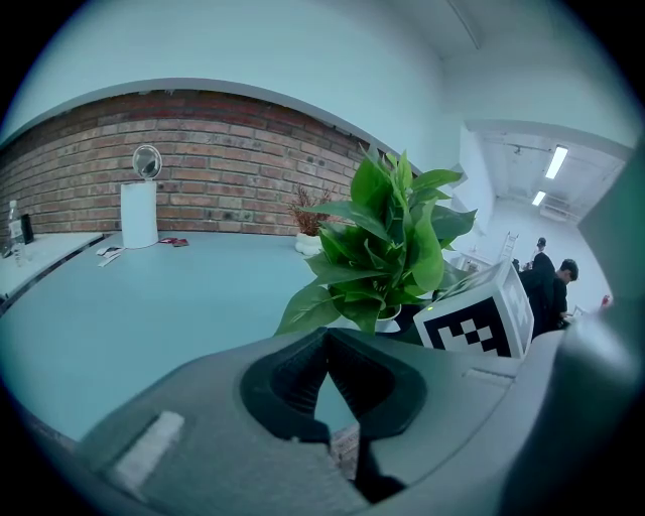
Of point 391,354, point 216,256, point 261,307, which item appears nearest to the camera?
point 391,354

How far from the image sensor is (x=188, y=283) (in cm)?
26.3

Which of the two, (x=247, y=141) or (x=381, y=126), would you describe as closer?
(x=247, y=141)

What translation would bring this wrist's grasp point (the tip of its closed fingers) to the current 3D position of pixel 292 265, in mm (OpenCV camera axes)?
(-106, -22, 360)

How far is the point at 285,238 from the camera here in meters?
0.760

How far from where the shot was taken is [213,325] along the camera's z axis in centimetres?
19.6

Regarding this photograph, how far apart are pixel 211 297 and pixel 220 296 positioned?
1.8 centimetres

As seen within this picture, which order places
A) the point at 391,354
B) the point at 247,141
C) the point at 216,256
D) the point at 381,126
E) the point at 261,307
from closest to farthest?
the point at 391,354, the point at 261,307, the point at 216,256, the point at 247,141, the point at 381,126

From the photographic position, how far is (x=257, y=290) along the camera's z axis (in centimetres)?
31.0

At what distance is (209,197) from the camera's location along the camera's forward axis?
573 millimetres

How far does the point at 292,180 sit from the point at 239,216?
32.4 cm

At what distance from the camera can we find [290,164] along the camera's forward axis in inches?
27.59

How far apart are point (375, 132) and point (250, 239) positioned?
893mm

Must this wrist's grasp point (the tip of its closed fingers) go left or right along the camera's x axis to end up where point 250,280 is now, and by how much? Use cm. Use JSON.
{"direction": "left", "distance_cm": 18.2}

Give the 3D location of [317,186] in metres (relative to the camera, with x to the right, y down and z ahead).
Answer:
(-0.034, -0.388, 0.815)

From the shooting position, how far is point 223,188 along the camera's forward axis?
0.593 metres

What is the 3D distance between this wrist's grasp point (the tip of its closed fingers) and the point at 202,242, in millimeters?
613

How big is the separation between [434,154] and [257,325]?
1707 millimetres

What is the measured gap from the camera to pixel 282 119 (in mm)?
588

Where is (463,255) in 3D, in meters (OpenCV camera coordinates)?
(3.384, -0.002, 2.945)

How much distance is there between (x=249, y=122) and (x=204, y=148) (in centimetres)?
23.8

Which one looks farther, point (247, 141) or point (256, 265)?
point (247, 141)

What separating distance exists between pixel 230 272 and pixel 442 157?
5.570 ft

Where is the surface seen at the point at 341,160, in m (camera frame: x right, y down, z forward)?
(0.102, -0.565, 0.818)

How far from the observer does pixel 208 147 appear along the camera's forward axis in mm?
491

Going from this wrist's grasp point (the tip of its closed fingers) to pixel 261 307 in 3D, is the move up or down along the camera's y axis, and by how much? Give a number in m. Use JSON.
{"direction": "down", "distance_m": 0.044}

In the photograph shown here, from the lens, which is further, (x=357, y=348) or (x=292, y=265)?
(x=292, y=265)
